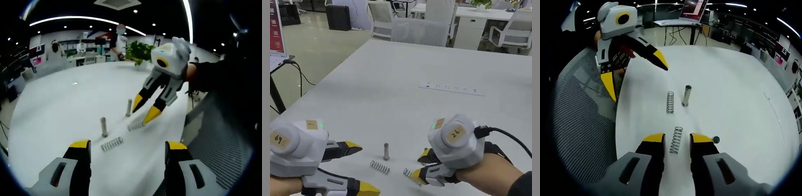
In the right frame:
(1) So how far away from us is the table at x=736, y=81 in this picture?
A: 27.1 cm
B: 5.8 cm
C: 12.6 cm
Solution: A
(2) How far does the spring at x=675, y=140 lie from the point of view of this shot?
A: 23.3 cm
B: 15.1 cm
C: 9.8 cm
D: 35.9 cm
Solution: B
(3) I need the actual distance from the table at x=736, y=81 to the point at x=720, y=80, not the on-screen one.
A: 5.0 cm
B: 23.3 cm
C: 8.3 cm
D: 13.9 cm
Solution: C
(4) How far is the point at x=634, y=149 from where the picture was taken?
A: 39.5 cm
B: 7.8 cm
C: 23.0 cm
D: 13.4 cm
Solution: D
